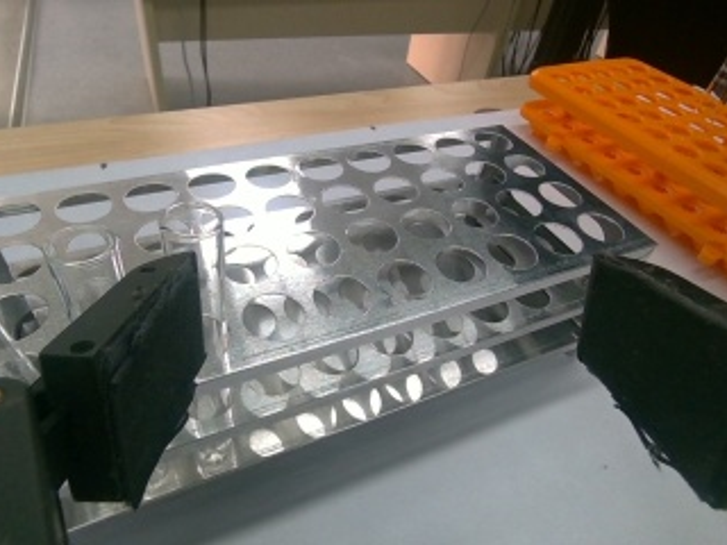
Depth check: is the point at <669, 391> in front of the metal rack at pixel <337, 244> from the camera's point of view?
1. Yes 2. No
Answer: 1
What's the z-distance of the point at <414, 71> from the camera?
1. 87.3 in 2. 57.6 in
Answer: 1
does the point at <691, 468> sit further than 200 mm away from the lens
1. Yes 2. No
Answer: 2
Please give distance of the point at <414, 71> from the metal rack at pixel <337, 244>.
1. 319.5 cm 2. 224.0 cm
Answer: 2
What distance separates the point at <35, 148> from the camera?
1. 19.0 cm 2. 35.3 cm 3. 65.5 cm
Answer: 2
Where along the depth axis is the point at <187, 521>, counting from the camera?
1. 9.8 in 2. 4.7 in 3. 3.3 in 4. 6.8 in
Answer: 4
